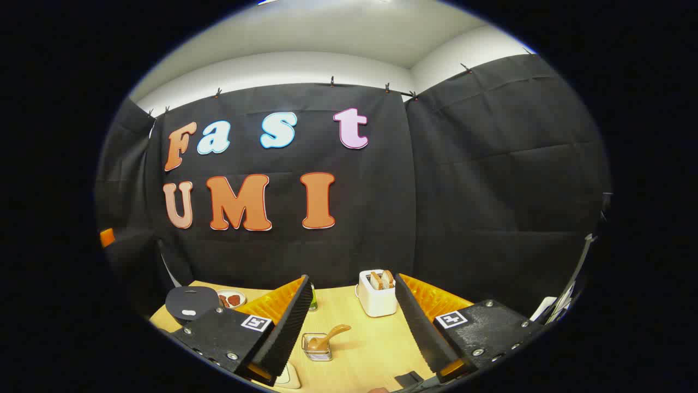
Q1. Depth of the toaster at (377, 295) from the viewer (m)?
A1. 0.508 m.

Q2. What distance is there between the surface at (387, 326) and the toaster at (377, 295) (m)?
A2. 0.158 m.

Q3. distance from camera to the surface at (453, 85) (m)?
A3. 0.638 m.

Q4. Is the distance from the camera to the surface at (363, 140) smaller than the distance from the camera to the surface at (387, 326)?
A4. No.

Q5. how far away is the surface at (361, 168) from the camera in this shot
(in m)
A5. 0.902 m.

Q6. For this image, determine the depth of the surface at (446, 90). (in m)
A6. 0.695 m.

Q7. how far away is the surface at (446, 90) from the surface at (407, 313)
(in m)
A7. 1.126 m.

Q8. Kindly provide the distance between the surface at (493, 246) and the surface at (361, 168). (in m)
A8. 0.788 m.

